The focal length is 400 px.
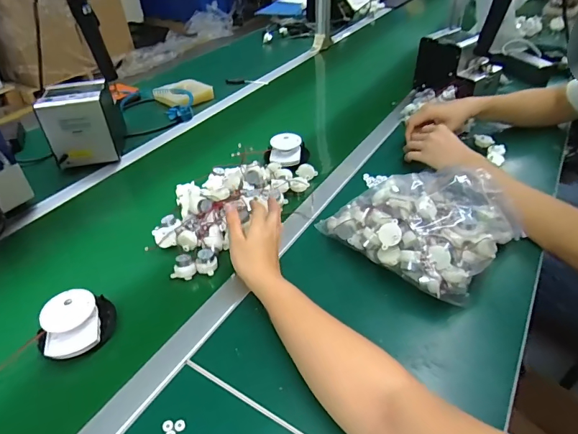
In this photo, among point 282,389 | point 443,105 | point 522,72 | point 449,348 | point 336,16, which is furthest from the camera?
point 336,16

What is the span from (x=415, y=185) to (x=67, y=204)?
2.092 feet

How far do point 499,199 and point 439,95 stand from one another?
0.410 meters

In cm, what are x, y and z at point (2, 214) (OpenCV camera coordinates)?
(-48.7, -0.4, 68.3)

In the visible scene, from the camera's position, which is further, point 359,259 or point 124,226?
point 124,226

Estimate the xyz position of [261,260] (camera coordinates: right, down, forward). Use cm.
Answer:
(-3.7, 5.9, 54.3)

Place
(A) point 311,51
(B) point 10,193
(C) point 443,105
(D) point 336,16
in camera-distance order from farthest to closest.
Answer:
(D) point 336,16
(A) point 311,51
(C) point 443,105
(B) point 10,193

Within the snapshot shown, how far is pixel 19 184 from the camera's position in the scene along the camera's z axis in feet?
2.357

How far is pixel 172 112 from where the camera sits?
1.020 meters

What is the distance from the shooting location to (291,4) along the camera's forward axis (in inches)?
73.46

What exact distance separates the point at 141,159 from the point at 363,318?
2.020 ft

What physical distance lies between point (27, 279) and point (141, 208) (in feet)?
0.938

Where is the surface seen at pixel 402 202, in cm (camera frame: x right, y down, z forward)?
(16.6, -2.0, 58.7)

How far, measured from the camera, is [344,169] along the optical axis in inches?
32.14

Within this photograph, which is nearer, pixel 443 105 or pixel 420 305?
pixel 420 305

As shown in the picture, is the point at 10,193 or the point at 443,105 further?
the point at 443,105

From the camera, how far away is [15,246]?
2.318 feet

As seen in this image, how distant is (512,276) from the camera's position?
1.913 feet

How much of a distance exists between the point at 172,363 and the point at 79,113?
55.5cm

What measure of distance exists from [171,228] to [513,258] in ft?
1.749

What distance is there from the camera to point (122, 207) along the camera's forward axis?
0.896 m

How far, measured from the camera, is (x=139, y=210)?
946mm

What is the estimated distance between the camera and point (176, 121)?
102.1cm
